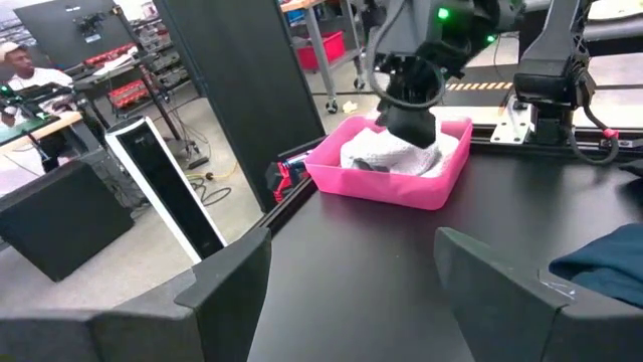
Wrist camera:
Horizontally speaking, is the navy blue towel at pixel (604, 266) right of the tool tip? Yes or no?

yes

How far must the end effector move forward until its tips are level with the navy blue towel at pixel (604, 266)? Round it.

17 cm

